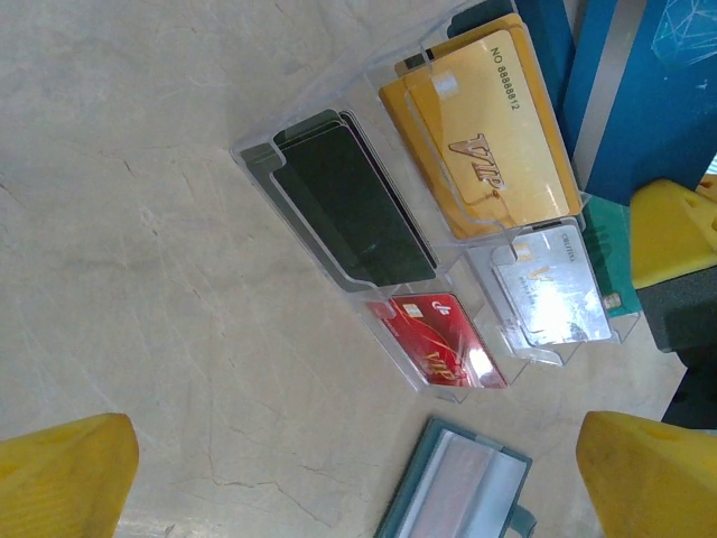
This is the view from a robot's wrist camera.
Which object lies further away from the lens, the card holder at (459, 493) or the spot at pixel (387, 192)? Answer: the card holder at (459, 493)
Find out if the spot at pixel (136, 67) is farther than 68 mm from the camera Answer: yes
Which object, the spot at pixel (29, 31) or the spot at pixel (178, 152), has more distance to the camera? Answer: the spot at pixel (178, 152)
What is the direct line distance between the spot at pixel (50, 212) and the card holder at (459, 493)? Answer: 315 mm
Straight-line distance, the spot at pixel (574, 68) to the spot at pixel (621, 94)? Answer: 20 mm
